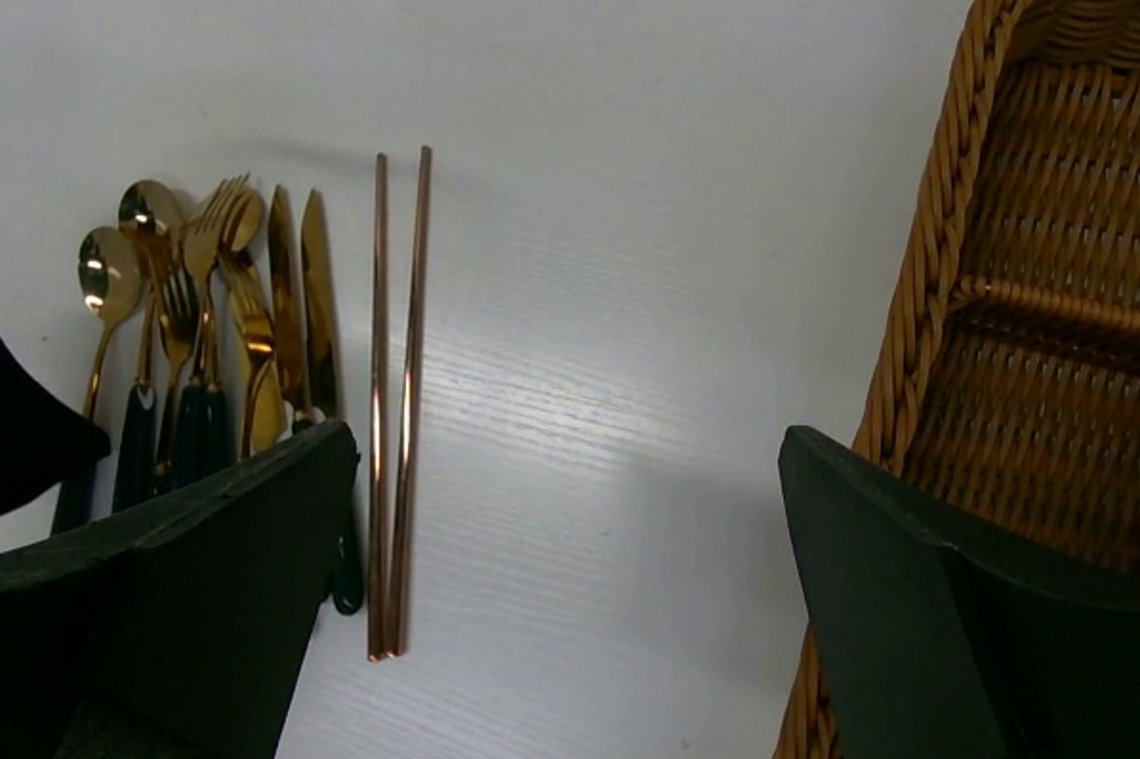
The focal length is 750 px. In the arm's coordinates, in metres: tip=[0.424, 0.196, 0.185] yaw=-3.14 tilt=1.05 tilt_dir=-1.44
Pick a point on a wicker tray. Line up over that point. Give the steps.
Wicker tray: pixel (938, 275)
Going straight down, the gripper lands at: (671, 458)
Error right in the image ≈ 0.095 m
Error up in the image ≈ 0.057 m
Image right, in the arm's axes = (cos(yaw), sin(yaw)) = (cos(-3.14), sin(-3.14)) = (-1.000, -0.002)
Image up, in the arm's axes = (-sin(yaw), cos(yaw)) = (0.002, -1.000)
Move = error right × image right + error up × image up = 0.095 × (-1.000, -0.002) + 0.057 × (0.002, -1.000) = (-0.095, -0.057) m
Goal = tip + move = (0.424, 0.196) + (-0.095, -0.057) = (0.329, 0.139) m
Distance to move = √((-0.095)² + (-0.057)²) = 0.111 m
Lined up to begin with (within 0.02 m)? 0.111 ≥ 0.02, so no
